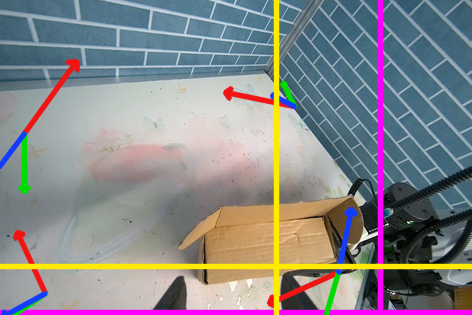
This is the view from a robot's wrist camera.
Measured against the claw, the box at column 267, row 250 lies right.
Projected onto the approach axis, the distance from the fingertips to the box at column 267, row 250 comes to 11.4 centimeters.
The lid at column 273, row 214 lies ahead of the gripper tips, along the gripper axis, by 12.6 centimeters.
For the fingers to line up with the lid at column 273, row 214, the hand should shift 5.3 centimeters right.
